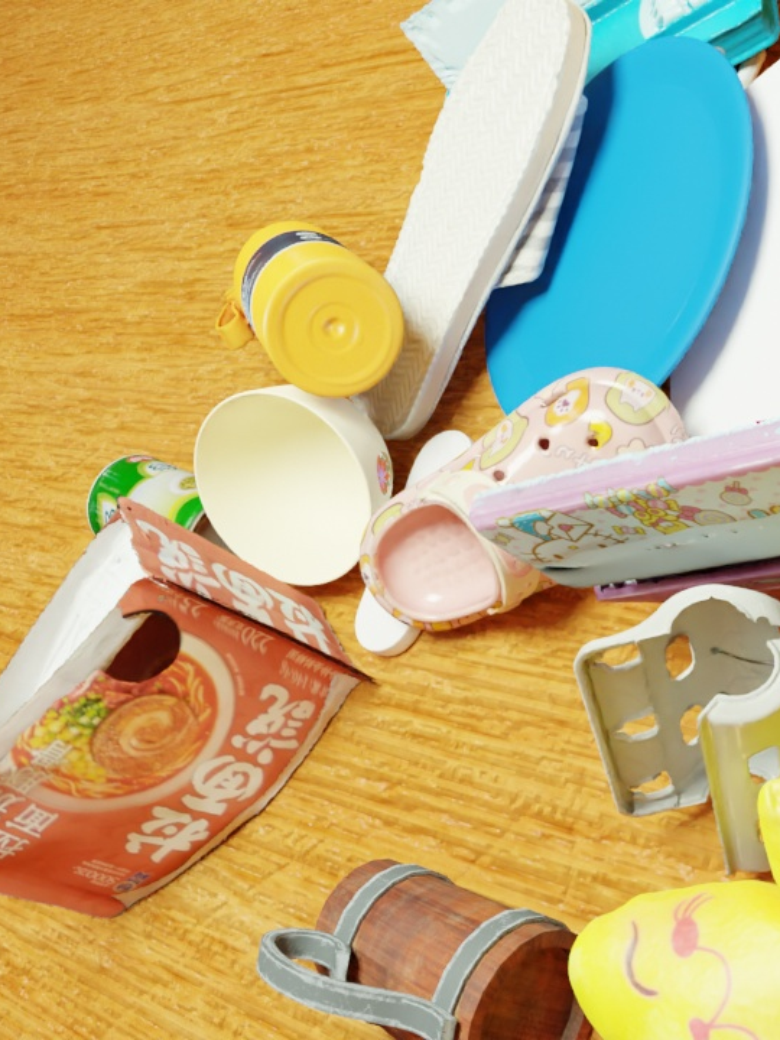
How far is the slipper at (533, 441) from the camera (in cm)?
65.6
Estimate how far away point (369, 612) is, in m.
0.75
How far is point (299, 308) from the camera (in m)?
0.76
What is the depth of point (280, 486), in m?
0.74
